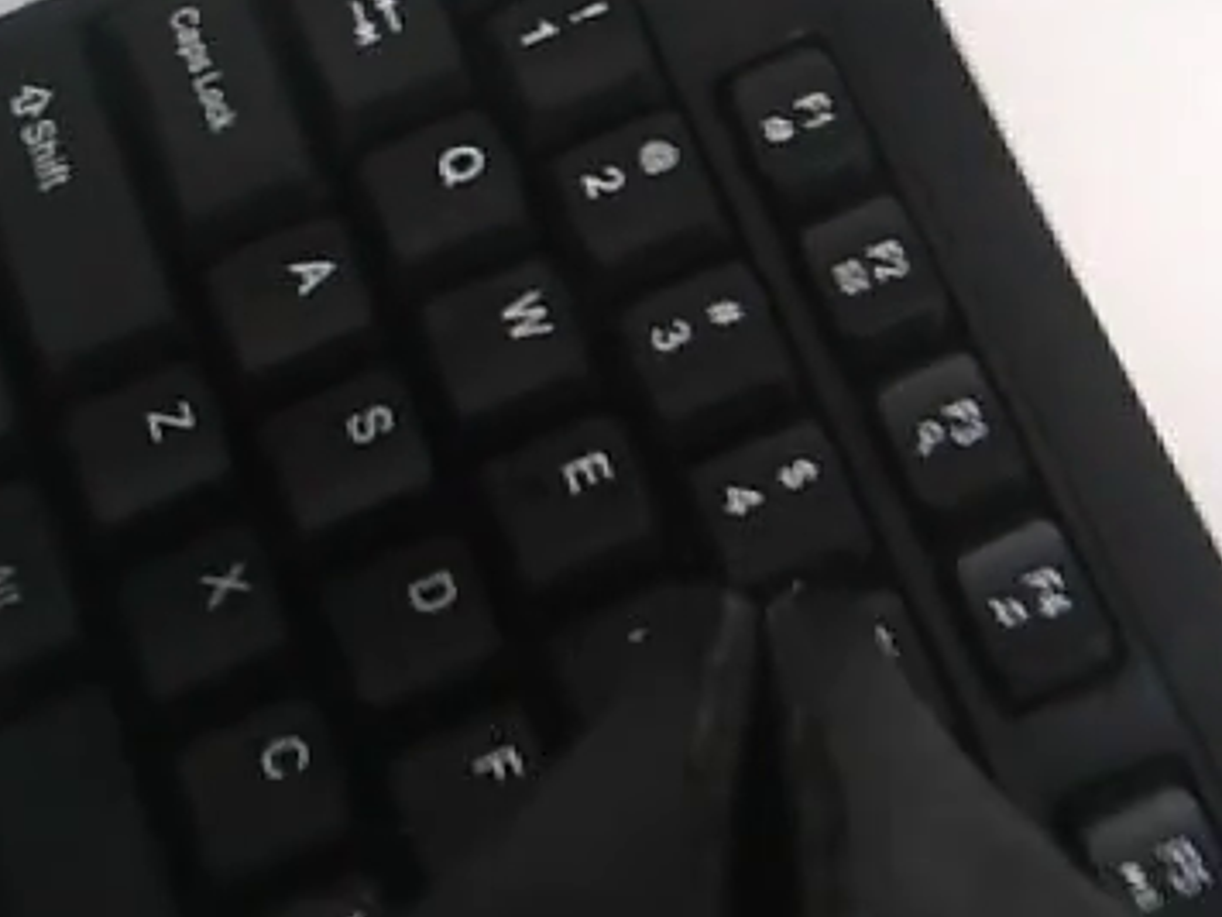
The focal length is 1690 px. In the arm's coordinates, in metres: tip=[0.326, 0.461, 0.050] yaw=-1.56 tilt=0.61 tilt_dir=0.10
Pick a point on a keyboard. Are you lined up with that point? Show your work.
Keyboard: pixel (252, 358)
Where the gripper would land if lowered straight down: (773, 789)
Gap right in the picture ≈ -0.055 m
Gap up in the picture ≈ 0.043 m
Picture right, in the arm's axes = (cos(yaw), sin(yaw)) = (cos(-1.56), sin(-1.56)) = (0.011, -1.000)
Picture up, in the arm's axes = (-sin(yaw), cos(yaw)) = (1.000, 0.011)
Move = gap right × picture right + gap up × picture up = -0.055 × (0.011, -1.000) + 0.043 × (1.000, 0.011) = (0.042, 0.055) m
Goal = tip + move = (0.326, 0.461) + (0.042, 0.055) = (0.368, 0.516) m
Distance to move = √(0.042² + 0.055²) = 0.069 m
Lined up (within 0.02 m)? 0.069 ≥ 0.02, so no
